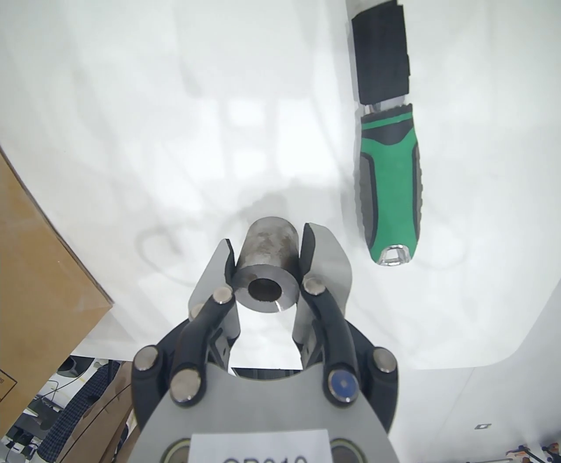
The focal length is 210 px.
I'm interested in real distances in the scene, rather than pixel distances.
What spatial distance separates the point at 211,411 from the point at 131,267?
188 millimetres

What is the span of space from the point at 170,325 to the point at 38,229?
0.527 feet

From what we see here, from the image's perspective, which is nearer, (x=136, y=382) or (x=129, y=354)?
(x=136, y=382)

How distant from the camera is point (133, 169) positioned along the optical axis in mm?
147

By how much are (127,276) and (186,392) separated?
194 millimetres

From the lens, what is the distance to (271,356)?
0.239 meters

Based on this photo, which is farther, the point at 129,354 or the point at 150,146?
the point at 129,354

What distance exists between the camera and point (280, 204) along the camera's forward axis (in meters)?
0.145

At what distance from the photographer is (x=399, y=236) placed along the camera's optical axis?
4.55 inches

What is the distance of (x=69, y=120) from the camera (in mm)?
134

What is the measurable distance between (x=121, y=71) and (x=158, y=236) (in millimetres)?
116

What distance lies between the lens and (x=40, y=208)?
0.181 metres

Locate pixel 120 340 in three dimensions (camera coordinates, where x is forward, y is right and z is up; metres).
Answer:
(0.291, -0.214, -0.152)

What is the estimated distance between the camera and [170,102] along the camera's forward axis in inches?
4.73

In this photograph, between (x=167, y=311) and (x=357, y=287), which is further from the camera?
(x=167, y=311)

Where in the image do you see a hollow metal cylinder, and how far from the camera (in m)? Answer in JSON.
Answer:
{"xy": [268, 267], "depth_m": 0.099}

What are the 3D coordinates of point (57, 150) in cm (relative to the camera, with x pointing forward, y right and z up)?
(14.7, -16.0, 6.0)

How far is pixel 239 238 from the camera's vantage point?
165 millimetres
